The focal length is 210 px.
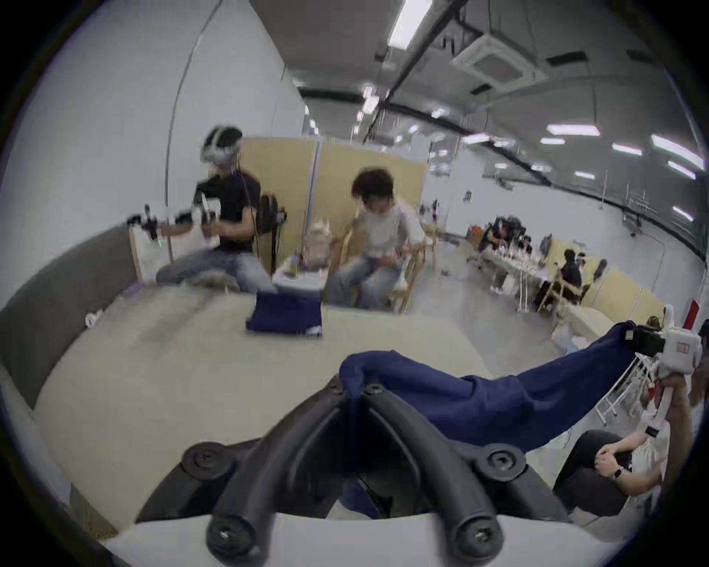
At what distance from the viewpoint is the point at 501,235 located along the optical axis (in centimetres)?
379.6

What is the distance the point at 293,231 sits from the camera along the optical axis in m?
1.84

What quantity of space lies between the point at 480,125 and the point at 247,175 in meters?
7.80

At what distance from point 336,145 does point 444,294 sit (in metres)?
2.19

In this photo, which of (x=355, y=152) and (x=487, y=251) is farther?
(x=487, y=251)

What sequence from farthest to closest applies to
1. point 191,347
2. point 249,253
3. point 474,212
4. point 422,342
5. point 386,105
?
point 474,212
point 386,105
point 249,253
point 422,342
point 191,347

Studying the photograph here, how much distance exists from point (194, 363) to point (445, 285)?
3030mm

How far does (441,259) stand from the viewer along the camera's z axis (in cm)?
413.3

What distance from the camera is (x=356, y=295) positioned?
4.468ft

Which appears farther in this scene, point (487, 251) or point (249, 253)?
point (487, 251)

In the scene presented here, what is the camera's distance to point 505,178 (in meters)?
6.33

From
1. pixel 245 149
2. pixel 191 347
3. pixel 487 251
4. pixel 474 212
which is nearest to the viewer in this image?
pixel 191 347

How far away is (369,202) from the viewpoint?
1255 millimetres

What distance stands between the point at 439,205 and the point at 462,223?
117.9 centimetres

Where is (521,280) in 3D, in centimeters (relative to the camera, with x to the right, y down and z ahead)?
(275.4, -6.2, 275.6)

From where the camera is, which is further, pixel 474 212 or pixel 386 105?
pixel 474 212

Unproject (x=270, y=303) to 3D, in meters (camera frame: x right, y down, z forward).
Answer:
(-0.375, 0.087, 0.887)

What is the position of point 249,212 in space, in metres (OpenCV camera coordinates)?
(-0.577, -0.395, 1.014)

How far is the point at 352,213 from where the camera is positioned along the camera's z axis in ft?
6.06

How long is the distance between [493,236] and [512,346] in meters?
3.04

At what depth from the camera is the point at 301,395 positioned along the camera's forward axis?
587mm

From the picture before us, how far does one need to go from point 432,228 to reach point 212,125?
124.54 inches

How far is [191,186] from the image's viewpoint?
1.28 metres
